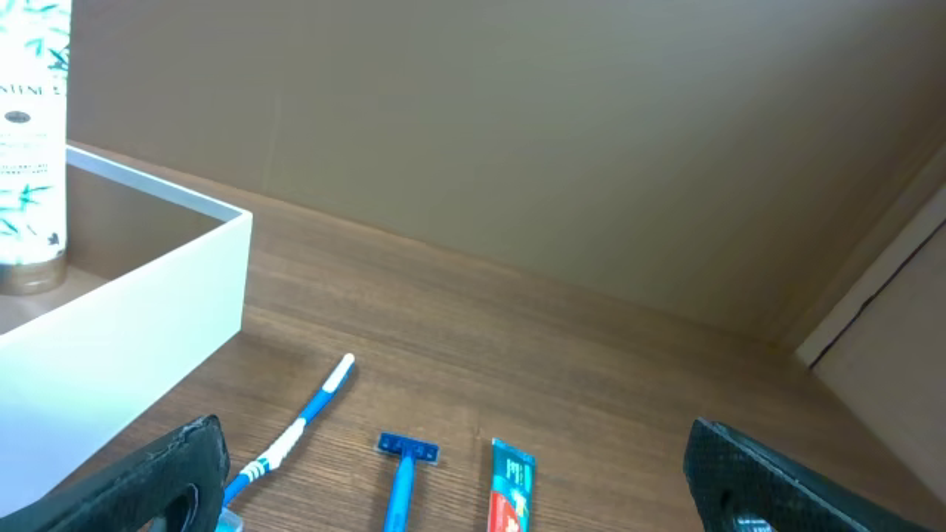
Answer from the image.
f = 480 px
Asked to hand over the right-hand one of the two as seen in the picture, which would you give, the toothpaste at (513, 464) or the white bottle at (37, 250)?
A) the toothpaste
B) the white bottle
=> A
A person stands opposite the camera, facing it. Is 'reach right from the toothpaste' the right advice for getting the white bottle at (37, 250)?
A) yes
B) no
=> A
